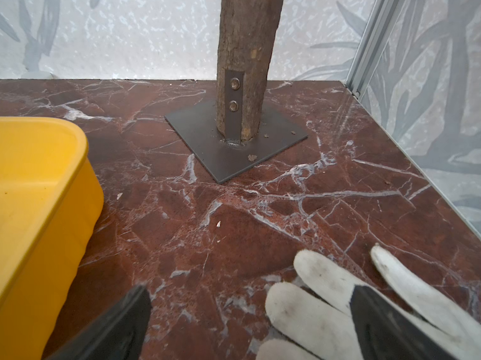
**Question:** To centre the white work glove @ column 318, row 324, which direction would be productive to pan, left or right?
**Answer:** right

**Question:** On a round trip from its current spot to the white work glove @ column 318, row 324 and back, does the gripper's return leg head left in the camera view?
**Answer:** yes

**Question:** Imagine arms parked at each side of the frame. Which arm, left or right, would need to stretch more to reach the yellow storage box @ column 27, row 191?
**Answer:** right

